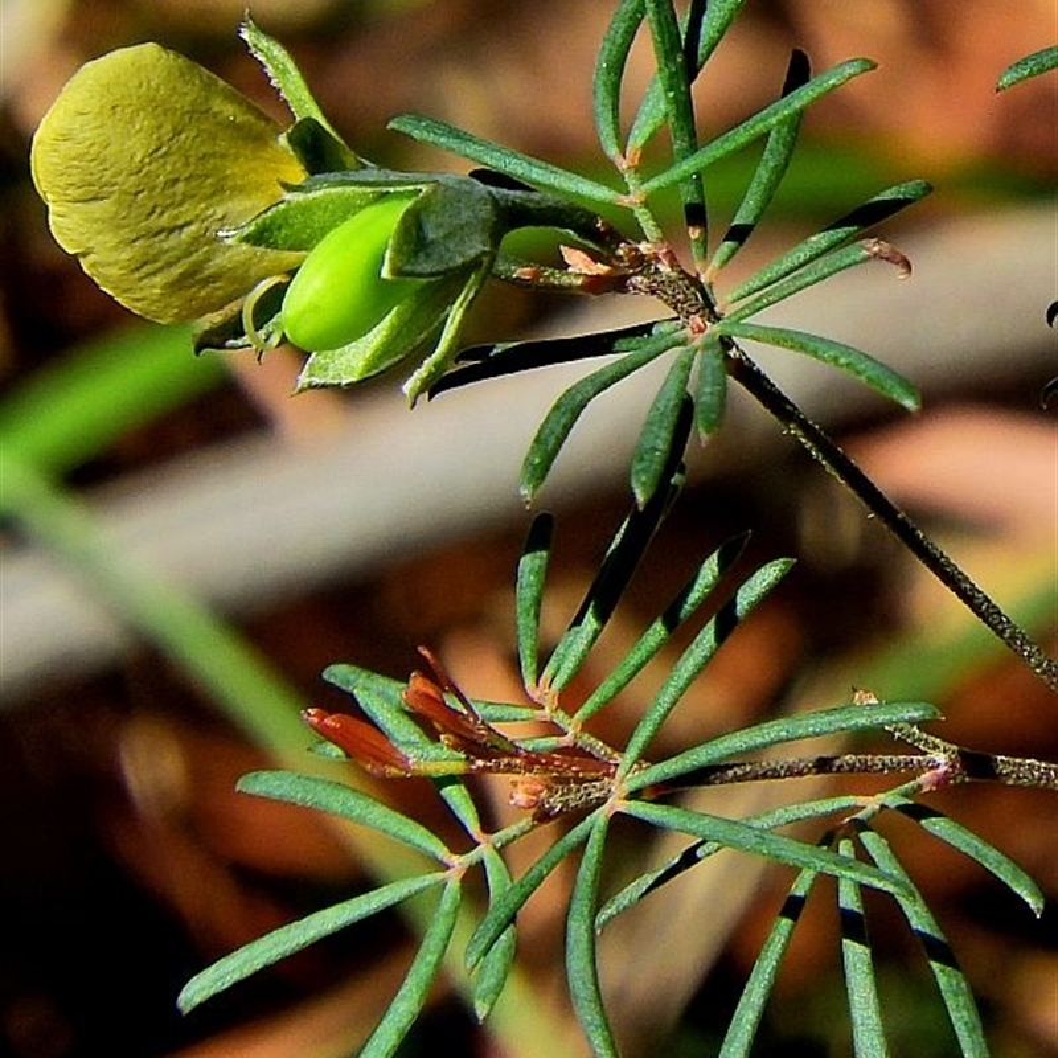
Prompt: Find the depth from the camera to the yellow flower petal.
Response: 9.0 centimeters.

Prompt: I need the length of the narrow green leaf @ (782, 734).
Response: 1.0 centimeters.

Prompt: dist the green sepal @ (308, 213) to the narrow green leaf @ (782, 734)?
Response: 2.4 centimeters.

